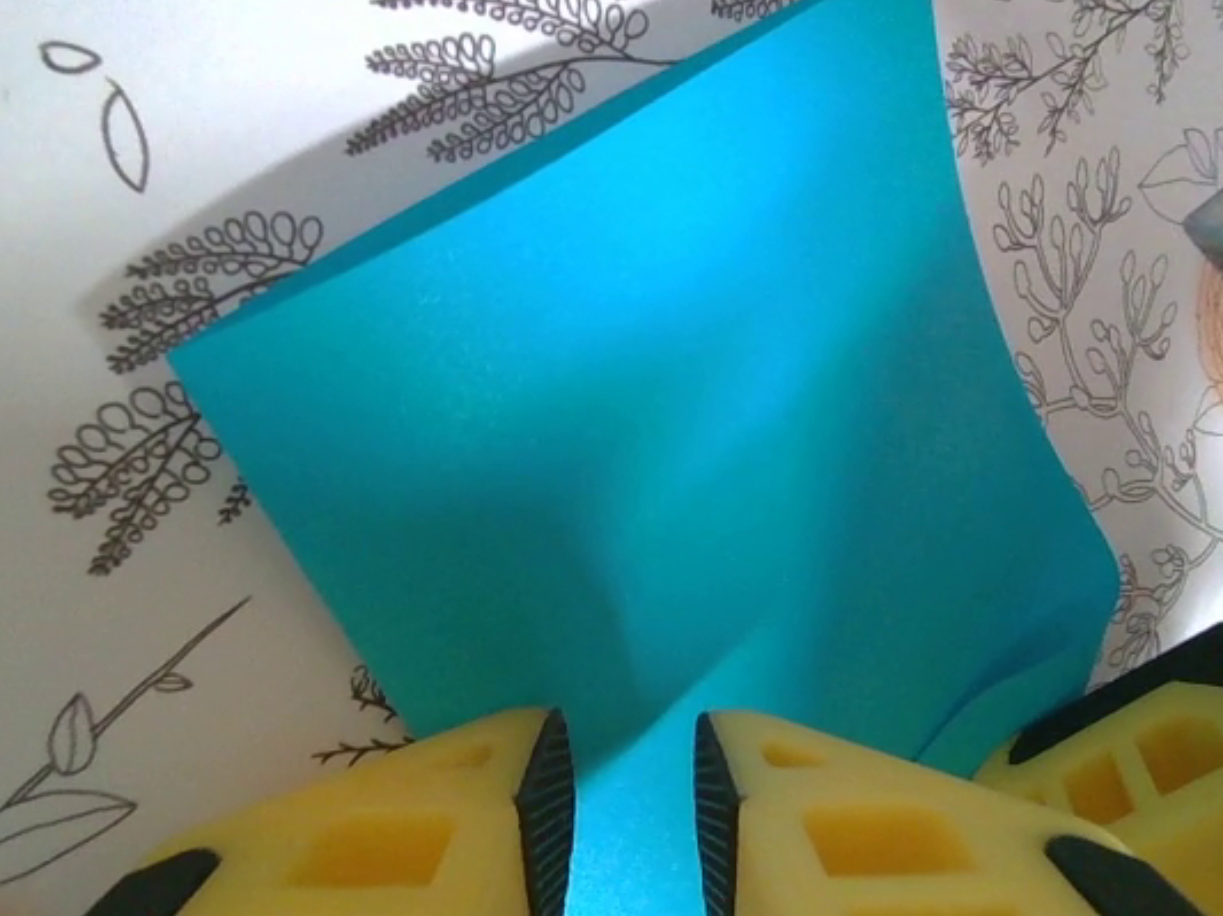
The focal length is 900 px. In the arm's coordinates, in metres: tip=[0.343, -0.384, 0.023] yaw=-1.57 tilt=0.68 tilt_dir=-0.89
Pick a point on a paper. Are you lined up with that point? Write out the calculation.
Paper: at (609, 441)
Going straight down, the gripper lands at: (607, 734)
Gap right in the image ~ -0.001 m
Gap up in the image ~ 0.032 m
Image right, in the arm's axes = (cos(yaw), sin(yaw)) = (cos(-1.57), sin(-1.57)) = (0.001, -1.000)
Image up, in the arm's axes = (-sin(yaw), cos(yaw)) = (1.000, 0.001)
Move = gap right * image right + gap up * image up = -0.001 * (0.001, -1.000) + 0.032 * (1.000, 0.001) = (0.032, 0.001) m
Goal = tip + move = (0.343, -0.384) + (0.032, 0.001) = (0.375, -0.383) m
Distance to move = sqrt(0.032**2 + 0.001**2) = 0.032 m
Lined up (within 0.02 m)? 0.032 >= 0.02, so no
